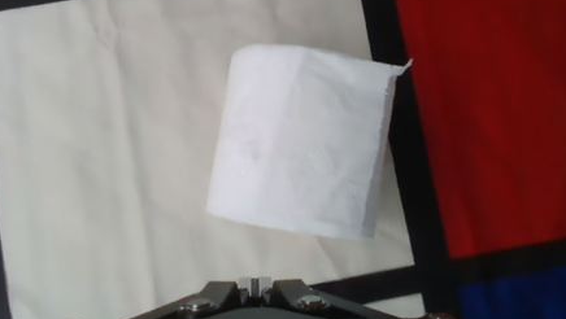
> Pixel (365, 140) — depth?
Approx. 342 mm
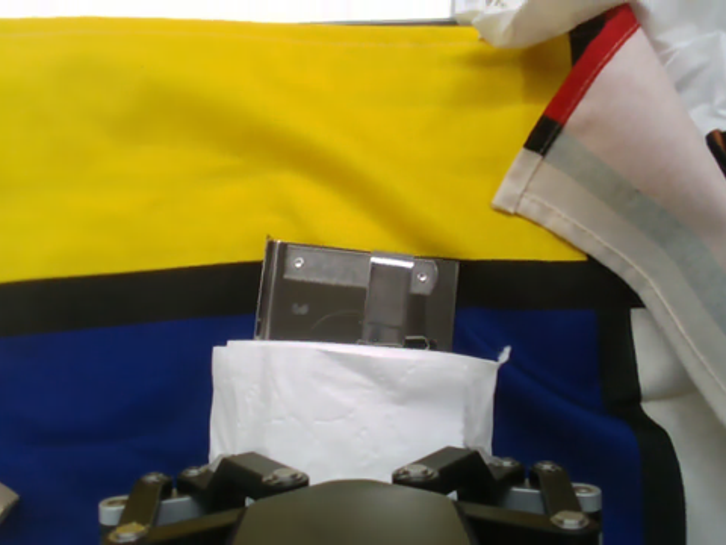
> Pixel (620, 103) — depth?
Approx. 322 mm
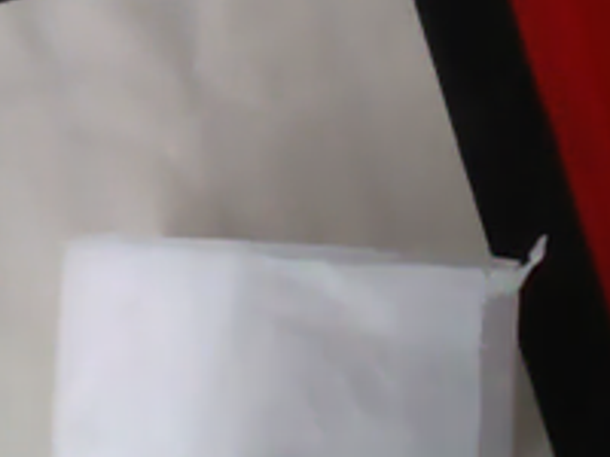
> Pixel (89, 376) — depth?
Approx. 302 mm
